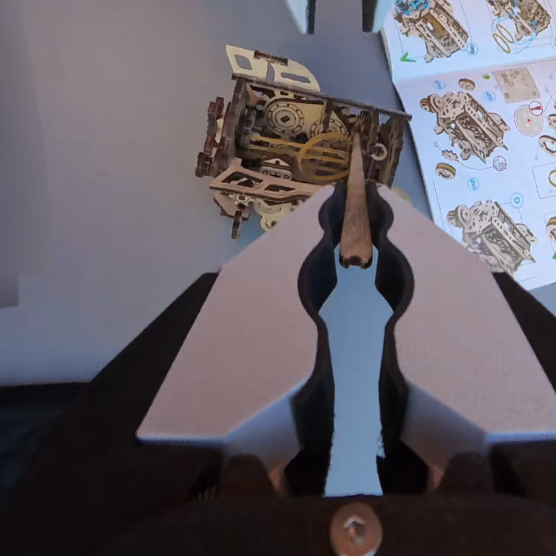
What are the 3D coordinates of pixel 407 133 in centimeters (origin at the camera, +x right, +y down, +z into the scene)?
(8.3, -9.3, 26.1)

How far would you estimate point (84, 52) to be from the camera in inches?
10.17

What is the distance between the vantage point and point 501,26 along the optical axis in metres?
0.261

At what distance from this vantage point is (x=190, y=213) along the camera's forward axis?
0.255 meters

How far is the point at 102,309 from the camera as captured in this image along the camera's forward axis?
0.825 feet

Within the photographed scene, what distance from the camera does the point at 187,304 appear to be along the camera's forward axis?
3.67 inches

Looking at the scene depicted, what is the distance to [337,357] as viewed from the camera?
25.3 cm

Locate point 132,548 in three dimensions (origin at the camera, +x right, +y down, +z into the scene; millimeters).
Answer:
(-15, 29, 57)

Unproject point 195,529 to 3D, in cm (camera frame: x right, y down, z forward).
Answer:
(-0.8, 2.8, 5.7)

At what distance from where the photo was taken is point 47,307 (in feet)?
0.822

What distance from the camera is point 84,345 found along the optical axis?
25.0 centimetres

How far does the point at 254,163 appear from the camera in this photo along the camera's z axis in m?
0.205
